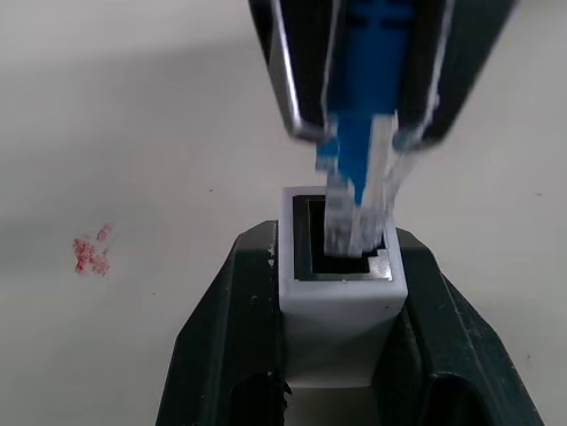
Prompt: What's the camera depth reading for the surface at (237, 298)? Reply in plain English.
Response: The range from the camera to the surface at (237, 298) is 6.6 centimeters.

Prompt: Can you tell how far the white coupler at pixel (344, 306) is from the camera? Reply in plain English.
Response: The white coupler at pixel (344, 306) is at a depth of 6.7 centimeters.

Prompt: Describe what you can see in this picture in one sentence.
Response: Dark gripper jaws at the bottom hold a white, box-like part with an opening in its top, while a blue and clear plastic piece held by dark jaws above is lined up with that opening, over a pale surface with a red smudge.

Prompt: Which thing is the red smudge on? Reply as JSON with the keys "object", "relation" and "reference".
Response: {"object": "red smudge", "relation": "on", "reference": "pale surface"}

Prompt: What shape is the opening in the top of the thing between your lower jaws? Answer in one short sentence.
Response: The opening is roughly square.

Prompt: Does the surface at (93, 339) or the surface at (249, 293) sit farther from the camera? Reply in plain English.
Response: Depth comparison of the surface at (93, 339) and the surface at (249, 293): the farther is the surface at (93, 339).

